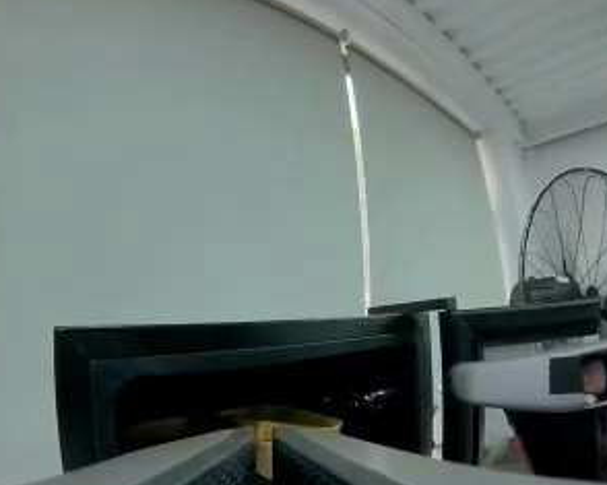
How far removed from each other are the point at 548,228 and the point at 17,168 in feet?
11.978

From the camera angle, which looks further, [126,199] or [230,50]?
[230,50]

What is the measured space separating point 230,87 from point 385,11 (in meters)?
1.174

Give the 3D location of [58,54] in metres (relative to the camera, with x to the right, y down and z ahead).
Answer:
(-0.721, -0.604, 0.715)

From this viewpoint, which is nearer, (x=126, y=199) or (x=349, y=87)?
(x=126, y=199)

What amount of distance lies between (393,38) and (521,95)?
1.626 metres

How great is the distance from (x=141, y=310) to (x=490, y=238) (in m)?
2.464

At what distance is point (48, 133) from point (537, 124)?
12.812 feet

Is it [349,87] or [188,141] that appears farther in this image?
[349,87]

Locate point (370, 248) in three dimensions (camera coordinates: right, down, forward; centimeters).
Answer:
(30.2, 2.6, 139.3)

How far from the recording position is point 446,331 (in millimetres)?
304

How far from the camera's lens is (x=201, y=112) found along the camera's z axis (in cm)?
98.9

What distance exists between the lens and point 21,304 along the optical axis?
558 millimetres

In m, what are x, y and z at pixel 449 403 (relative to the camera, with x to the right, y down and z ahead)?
(0.156, 0.164, 0.288)

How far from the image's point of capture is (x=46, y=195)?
64.6 centimetres

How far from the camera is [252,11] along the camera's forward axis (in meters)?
1.258

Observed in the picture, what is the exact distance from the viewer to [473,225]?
213.0 centimetres

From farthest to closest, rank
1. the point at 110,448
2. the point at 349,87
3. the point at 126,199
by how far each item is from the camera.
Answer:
1. the point at 349,87
2. the point at 126,199
3. the point at 110,448

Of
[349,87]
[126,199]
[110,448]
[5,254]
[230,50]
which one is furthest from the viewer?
[349,87]

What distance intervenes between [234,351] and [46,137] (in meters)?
0.878

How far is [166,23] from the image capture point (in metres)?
0.972

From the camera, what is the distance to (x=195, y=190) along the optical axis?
92.3 cm

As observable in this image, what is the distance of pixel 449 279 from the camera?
178.7 cm
